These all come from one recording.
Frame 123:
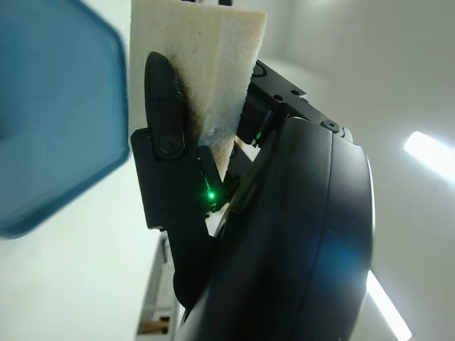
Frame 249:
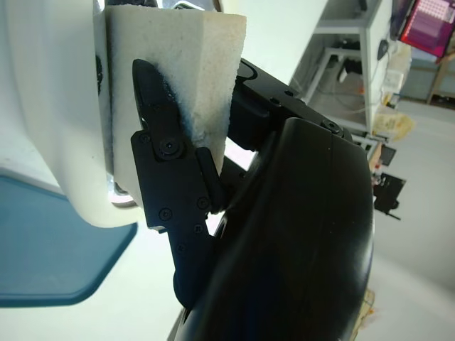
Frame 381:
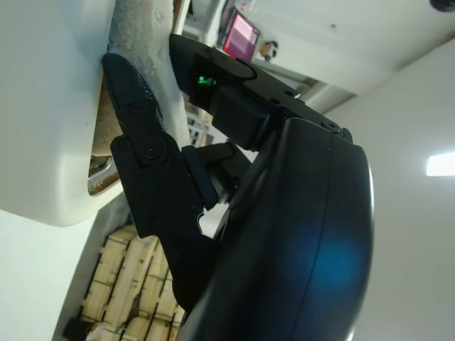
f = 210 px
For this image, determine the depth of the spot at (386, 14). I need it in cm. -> Approximately 230.8 centimetres.
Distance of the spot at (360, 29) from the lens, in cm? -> Estimated at 257.5 centimetres.
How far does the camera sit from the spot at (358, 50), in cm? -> Its depth is about 289.2 centimetres.
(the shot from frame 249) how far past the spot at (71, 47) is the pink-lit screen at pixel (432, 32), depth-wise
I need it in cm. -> 96.3 centimetres farther.
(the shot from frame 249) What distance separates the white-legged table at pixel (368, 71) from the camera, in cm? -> About 108.6 centimetres.
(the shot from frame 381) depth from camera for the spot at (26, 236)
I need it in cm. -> Roughly 30.7 centimetres from the viewpoint.
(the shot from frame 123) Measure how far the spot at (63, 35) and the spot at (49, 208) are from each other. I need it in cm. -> ~15.1 centimetres
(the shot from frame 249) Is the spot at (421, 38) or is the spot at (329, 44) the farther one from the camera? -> The spot at (329, 44) lies farther out.
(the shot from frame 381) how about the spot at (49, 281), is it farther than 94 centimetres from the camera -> no
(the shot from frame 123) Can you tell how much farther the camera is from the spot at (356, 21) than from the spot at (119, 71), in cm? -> 275.3 centimetres more distance.
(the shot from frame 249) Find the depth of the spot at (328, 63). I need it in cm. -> About 228.5 centimetres from the camera.
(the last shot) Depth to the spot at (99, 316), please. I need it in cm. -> About 244.3 centimetres.
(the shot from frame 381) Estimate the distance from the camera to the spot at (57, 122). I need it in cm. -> Looks like 9.0 centimetres.
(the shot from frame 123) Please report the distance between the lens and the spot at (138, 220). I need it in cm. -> 40.3 centimetres, roughly.
